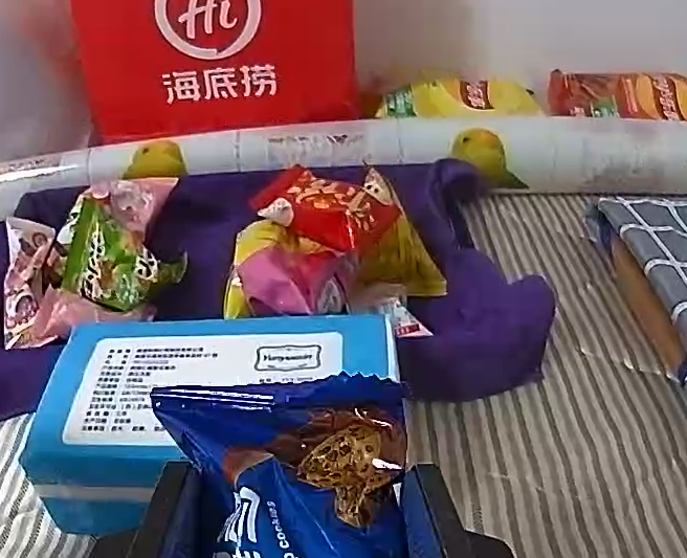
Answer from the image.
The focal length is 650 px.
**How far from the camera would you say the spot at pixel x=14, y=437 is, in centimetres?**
31.7 cm

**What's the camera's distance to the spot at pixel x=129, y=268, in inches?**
15.0 in

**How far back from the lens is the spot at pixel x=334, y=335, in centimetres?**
28.5 cm

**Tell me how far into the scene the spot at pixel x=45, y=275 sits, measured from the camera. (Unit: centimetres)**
40.8 cm

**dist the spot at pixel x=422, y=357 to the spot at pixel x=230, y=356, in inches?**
3.8 in

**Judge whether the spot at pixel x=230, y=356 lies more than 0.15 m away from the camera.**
Yes

